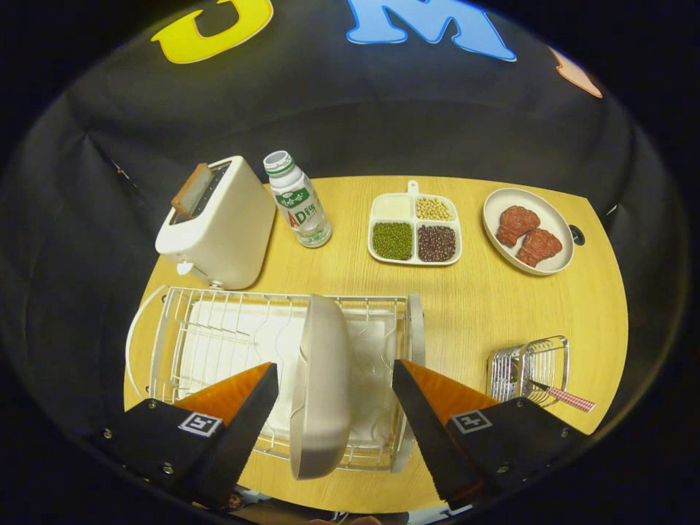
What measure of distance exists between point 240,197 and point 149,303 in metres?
0.352

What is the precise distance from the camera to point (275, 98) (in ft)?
1.070

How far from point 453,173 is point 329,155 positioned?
0.914 feet

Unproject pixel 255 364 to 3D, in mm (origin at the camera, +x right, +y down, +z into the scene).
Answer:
(-131, 162, 287)

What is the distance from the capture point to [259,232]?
360mm

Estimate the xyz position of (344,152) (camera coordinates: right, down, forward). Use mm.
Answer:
(-9, -266, 456)

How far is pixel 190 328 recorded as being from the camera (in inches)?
12.86

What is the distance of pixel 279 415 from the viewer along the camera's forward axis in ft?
0.800

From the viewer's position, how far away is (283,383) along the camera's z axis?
26.8 centimetres

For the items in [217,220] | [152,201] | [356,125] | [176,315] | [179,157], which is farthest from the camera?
[152,201]

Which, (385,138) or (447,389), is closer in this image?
(447,389)

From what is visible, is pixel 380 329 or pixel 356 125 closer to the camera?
pixel 380 329

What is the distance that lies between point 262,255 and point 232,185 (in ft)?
0.449

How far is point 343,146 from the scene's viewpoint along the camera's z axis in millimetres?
441

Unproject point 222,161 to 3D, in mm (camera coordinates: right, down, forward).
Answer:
(-206, -193, 318)

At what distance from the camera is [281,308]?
326 millimetres

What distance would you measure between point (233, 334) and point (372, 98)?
0.511 metres

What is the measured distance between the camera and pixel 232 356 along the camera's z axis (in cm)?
29.6

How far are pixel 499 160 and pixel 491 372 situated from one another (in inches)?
18.87

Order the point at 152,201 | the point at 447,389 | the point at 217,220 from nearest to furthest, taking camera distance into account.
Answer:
the point at 447,389, the point at 217,220, the point at 152,201

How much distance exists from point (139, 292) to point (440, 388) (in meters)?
0.877

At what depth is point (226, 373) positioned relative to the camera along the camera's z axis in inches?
11.10

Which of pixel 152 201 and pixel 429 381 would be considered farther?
pixel 152 201
